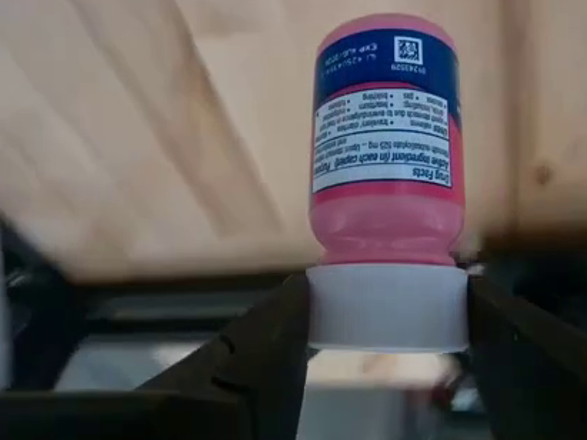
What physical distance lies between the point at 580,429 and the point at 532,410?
0.01 metres

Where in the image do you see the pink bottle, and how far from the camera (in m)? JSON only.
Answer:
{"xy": [386, 135], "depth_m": 0.097}

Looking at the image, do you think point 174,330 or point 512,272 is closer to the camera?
point 512,272

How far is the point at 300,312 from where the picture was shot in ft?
0.29

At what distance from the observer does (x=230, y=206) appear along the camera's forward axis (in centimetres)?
28.6

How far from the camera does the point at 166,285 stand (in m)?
0.36

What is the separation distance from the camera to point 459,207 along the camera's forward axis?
0.327 ft

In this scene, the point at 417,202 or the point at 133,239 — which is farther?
the point at 133,239

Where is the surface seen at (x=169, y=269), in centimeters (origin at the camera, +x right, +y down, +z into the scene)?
(-8.8, 3.5, 34.6)

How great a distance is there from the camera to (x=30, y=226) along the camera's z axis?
0.34 meters

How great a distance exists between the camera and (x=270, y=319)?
0.08 meters

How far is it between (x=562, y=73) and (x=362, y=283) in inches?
6.15

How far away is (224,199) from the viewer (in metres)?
0.28

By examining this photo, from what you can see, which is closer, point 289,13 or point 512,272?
point 289,13

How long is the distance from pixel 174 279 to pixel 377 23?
28.6 cm

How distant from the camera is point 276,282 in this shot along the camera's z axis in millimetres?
326

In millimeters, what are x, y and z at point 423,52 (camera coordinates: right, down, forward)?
(30, -38, 103)

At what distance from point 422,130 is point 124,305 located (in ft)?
1.05
